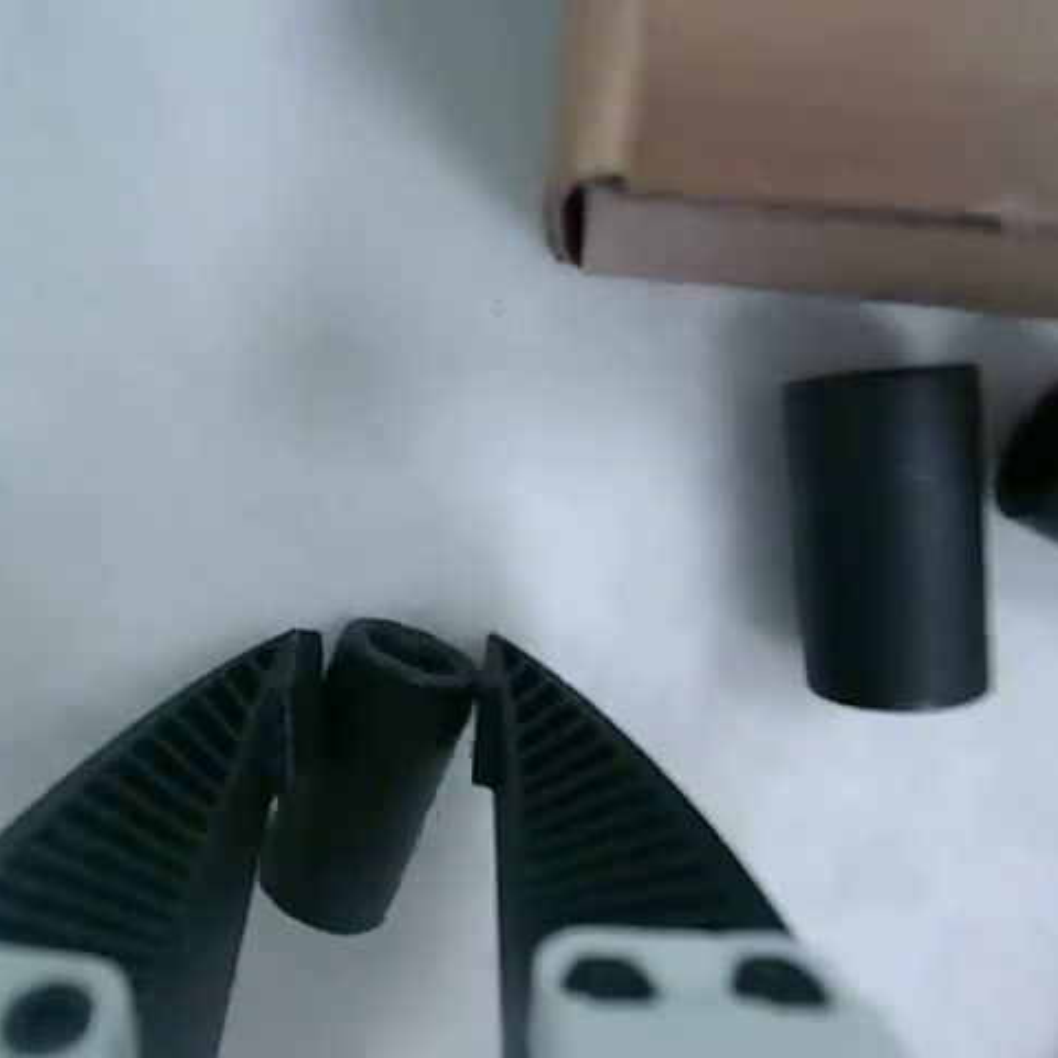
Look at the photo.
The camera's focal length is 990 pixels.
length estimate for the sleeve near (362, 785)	4.5 centimeters
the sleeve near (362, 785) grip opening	1.7 centimeters
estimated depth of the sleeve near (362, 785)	12.8 centimeters
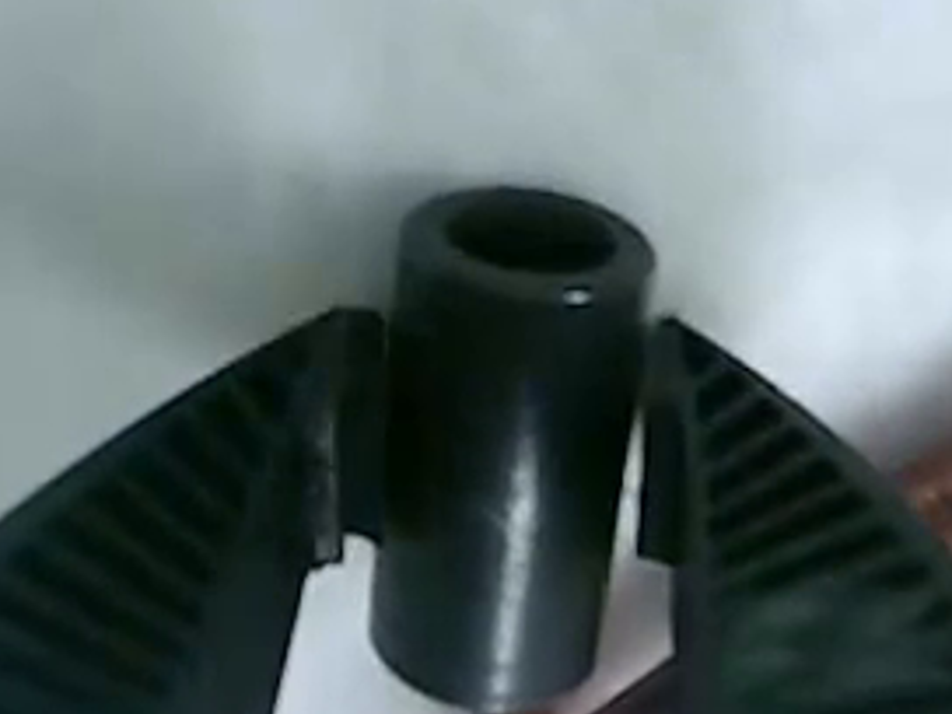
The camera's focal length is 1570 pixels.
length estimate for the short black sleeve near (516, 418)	3.7 centimeters
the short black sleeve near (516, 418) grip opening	1.7 centimeters
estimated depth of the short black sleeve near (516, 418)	10.5 centimeters
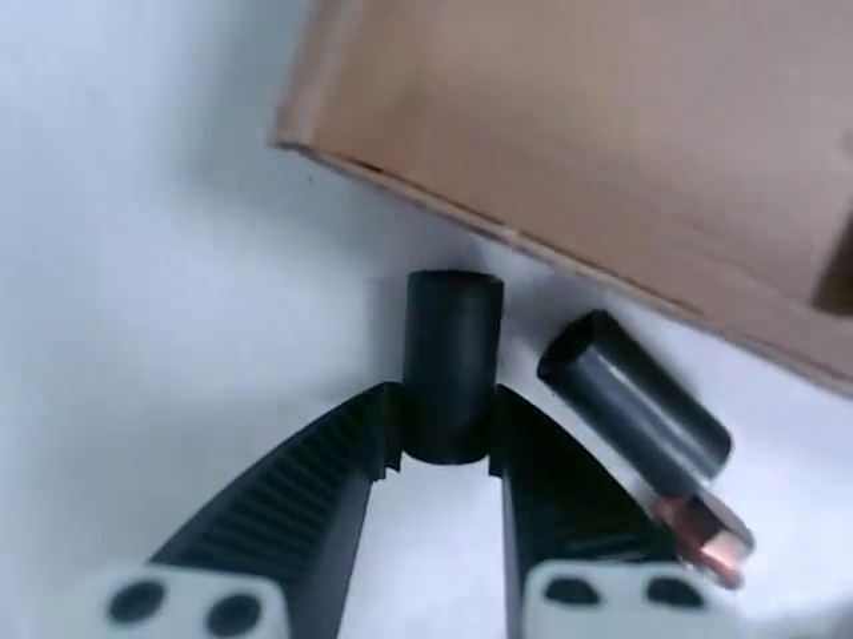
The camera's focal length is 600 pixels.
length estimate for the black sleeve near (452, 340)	3.6 centimeters
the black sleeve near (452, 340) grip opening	1.7 centimeters
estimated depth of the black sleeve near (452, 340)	10.5 centimeters
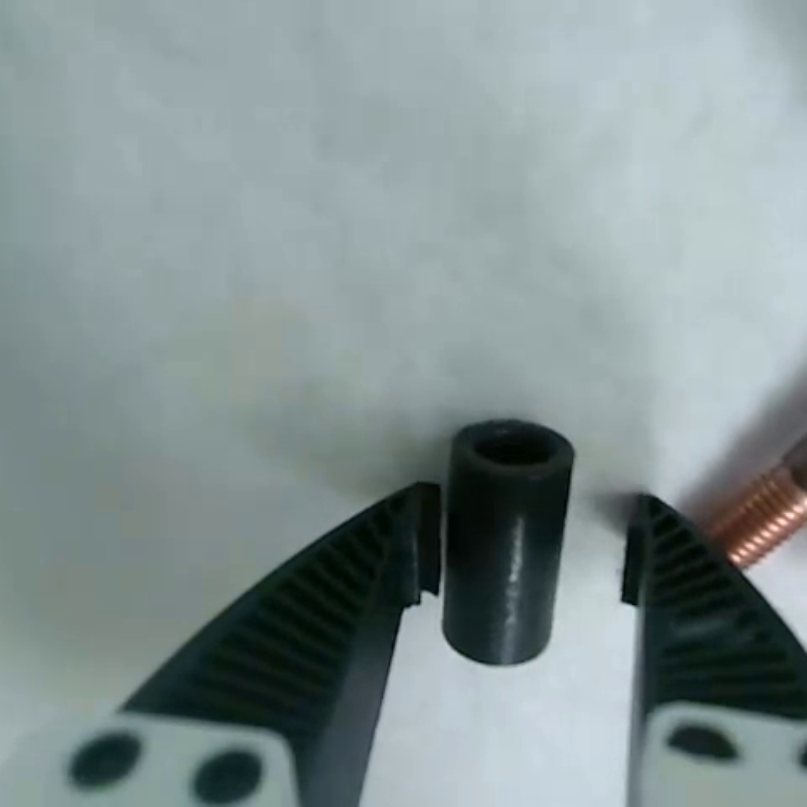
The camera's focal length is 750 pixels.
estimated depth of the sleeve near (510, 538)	12.0 centimeters
